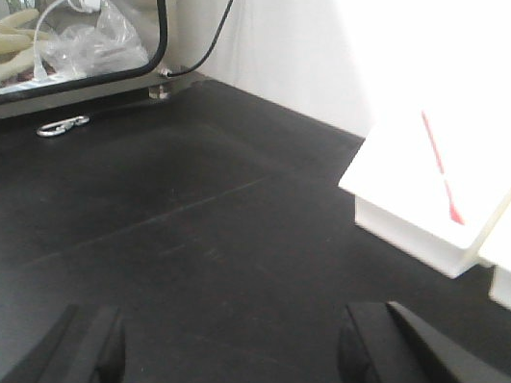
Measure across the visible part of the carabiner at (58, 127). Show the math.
True span ≈ 9.6 cm
Edges: (36, 133), (89, 120)
Span in the image = √((89 - 36)² + (133 - 120)²) = 55 px
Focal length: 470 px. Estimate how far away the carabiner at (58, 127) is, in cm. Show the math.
Depth = focal length · true span / span in the image = 470 · 9.6 / 55 = 82.0 cm
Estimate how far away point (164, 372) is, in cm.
38.5
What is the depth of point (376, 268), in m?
0.499
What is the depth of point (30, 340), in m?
0.415
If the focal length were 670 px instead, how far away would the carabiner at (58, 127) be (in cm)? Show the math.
Depth = focal length · true span / span in the image = 670 · 9.6 / 55 = 116.9 cm
